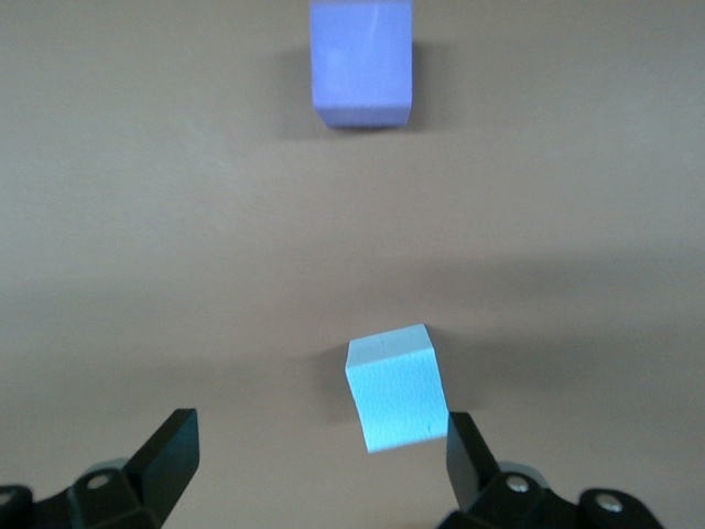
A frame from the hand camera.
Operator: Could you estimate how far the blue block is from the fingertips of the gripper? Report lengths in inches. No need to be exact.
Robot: About 5 in.
